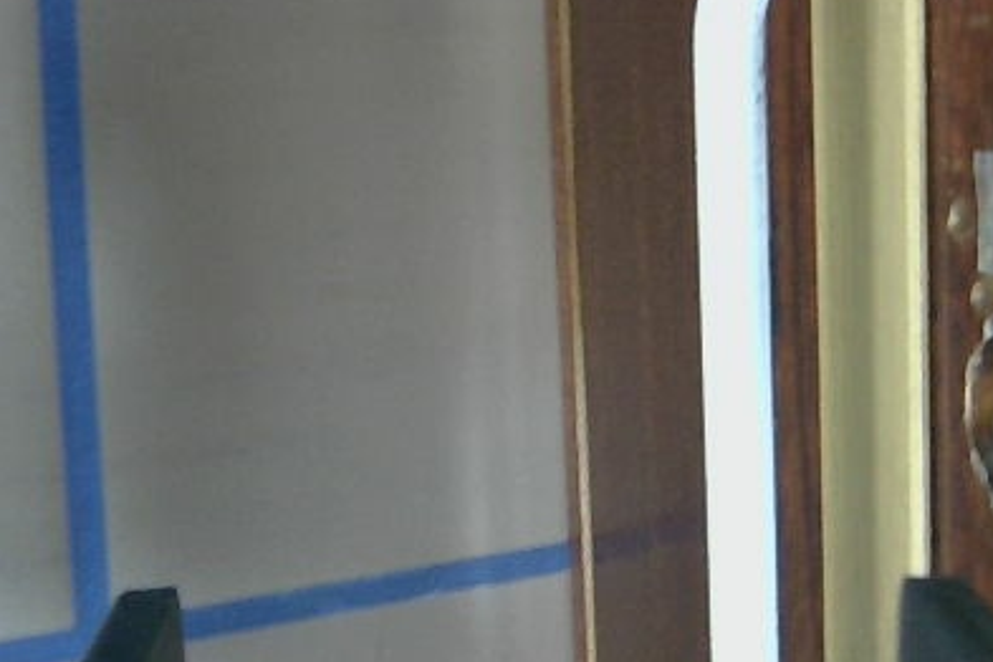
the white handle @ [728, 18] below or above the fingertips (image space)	above
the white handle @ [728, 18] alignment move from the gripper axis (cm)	right by 3.8; up by 8.2
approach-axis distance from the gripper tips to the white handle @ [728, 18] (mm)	57
